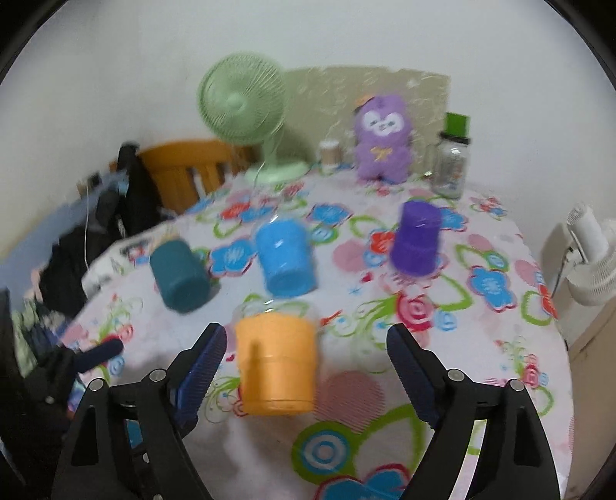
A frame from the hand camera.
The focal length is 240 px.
1. Give the depth of the point at (412,199) relative to the camera. (Unit: centimeters) Reply in plain English.
Depth: 43.5 cm.
2. The point at (503,322) is how far from the camera? (Unit: centimeters) Reply in plain English.
20.0 cm.
3. Compute the depth of the point at (167,209) in camera coordinates. (Unit: centimeters) Reply in plain English.
Around 95.7 cm.
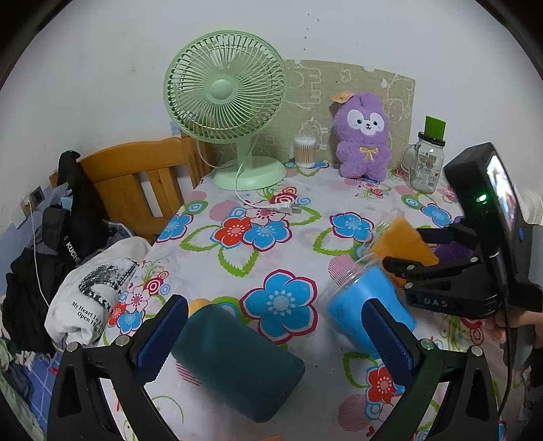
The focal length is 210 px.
4. Give the depth of the point at (339,97) relative to the camera. (Unit: centimeters) Reply in plain English.
Depth: 40.5 cm.
5. The point at (101,308) is how far from the camera? (Unit: centimeters) Reply in plain English.
29.3 cm.
6. Compute the depth of the point at (133,140) in camera coordinates. (Unit: centimeters) Reply in plain English.
Around 51.6 cm.
